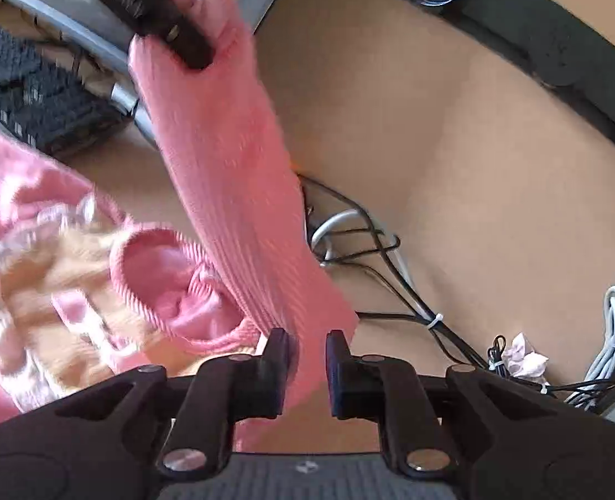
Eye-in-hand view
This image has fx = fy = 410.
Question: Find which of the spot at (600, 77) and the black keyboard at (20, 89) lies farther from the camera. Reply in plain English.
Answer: Looking at the spot at (600, 77) and the black keyboard at (20, 89), the one further back is the black keyboard at (20, 89).

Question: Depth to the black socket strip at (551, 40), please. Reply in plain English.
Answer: From where the picture was taken, the black socket strip at (551, 40) is about 31.7 centimetres away.

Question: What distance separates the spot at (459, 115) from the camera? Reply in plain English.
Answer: The depth of the spot at (459, 115) is 39.4 centimetres.

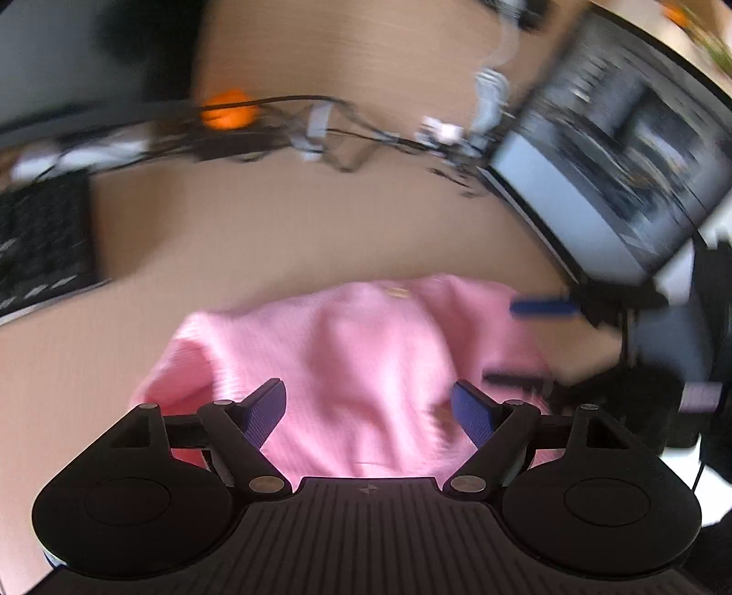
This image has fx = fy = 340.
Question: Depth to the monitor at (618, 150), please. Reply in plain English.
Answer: From where the picture was taken, the monitor at (618, 150) is about 38.9 centimetres away.

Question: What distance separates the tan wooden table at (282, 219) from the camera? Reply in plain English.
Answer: The depth of the tan wooden table at (282, 219) is 35.0 centimetres.

